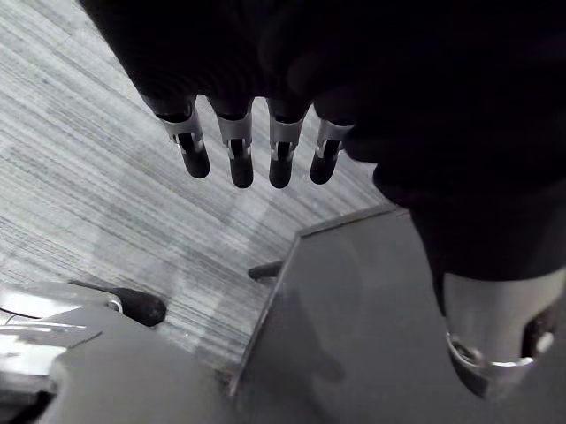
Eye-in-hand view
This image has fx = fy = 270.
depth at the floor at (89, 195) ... 54.2 centimetres
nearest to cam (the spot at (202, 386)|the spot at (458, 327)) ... the spot at (458, 327)
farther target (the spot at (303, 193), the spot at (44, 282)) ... the spot at (303, 193)
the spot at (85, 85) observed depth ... 56.4 centimetres
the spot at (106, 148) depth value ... 56.8 centimetres
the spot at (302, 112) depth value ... 10.1 centimetres
